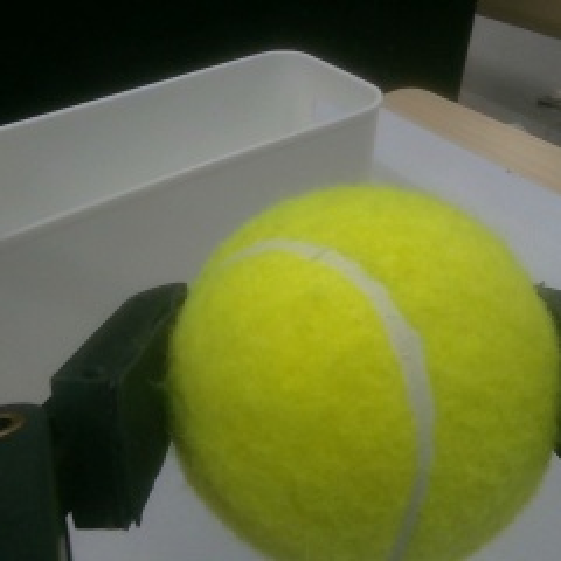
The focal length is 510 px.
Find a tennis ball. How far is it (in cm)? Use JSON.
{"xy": [365, 370], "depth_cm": 6.3}
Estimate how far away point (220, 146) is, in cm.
31.1
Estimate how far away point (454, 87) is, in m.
1.344
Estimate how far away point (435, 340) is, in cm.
6.5
